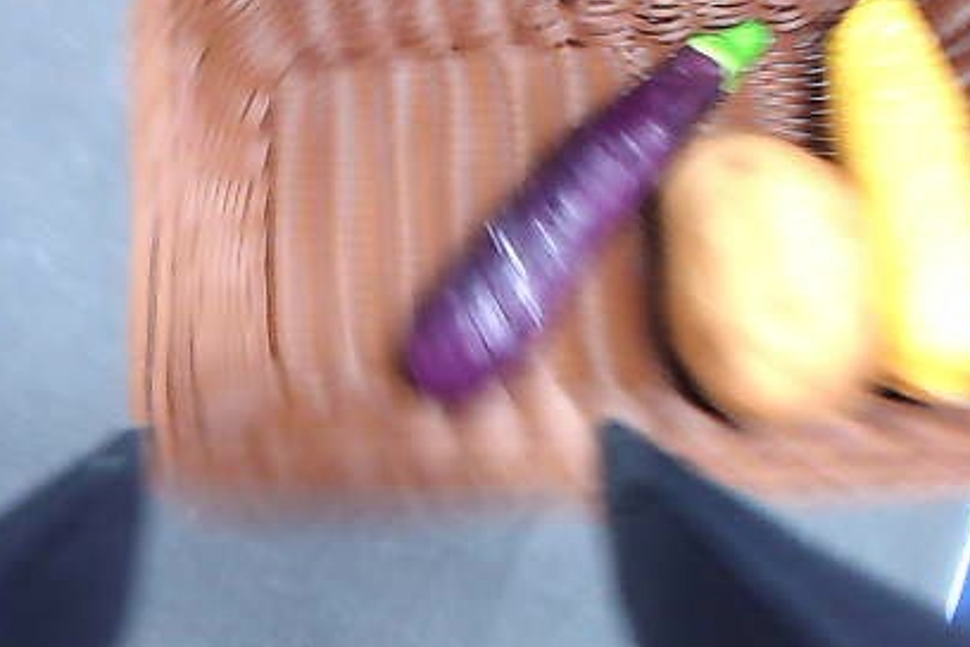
A bar sliding in from the right side of the image would reach which one last, the purple eggplant located at 557,224 or the corn cob located at 926,189? The purple eggplant
With left and right reversed by mistake, which of the corn cob located at 926,189 or the purple eggplant located at 557,224 would be picked as 'the one on the right'? The purple eggplant
